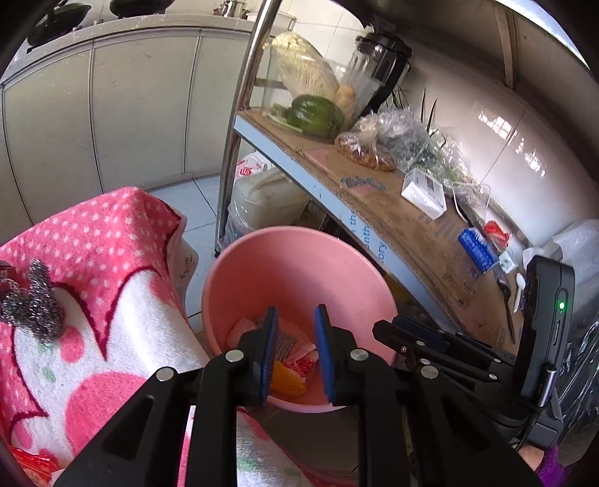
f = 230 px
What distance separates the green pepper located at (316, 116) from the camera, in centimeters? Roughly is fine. 35
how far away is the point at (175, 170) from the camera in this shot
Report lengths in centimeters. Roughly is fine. 88
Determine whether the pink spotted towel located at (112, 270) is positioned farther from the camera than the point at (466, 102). no
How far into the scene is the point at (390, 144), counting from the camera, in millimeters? 390
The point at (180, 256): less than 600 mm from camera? yes
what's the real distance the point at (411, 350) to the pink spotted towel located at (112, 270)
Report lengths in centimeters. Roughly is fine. 24
